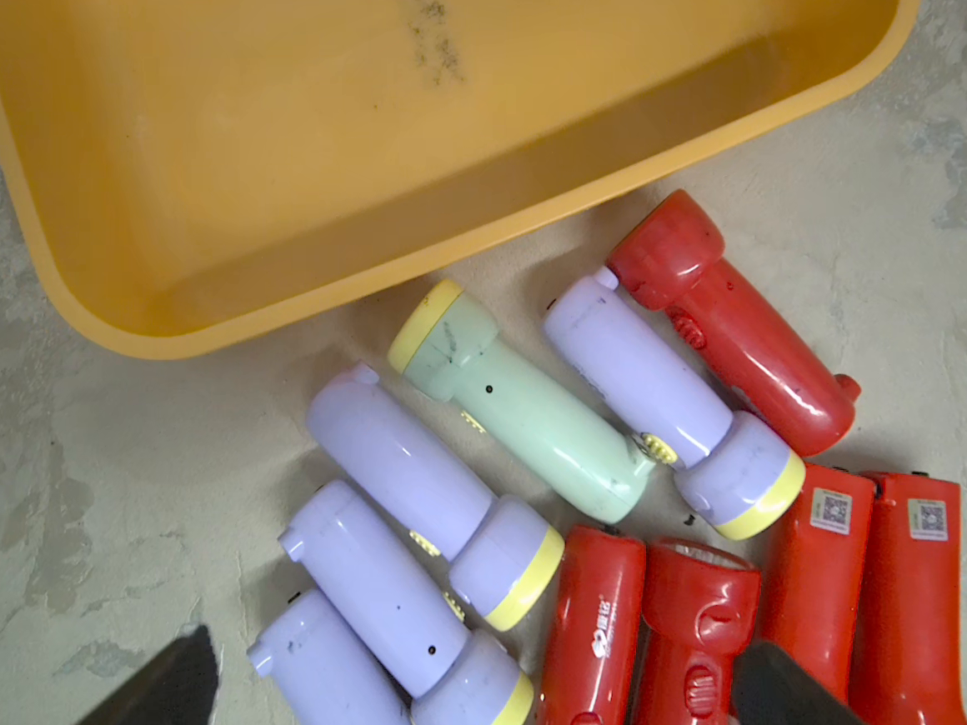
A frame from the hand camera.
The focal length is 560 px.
Input: How far is the fingertip position from the yellow-orange storage box at x=398, y=89?
Output: 25.7 centimeters
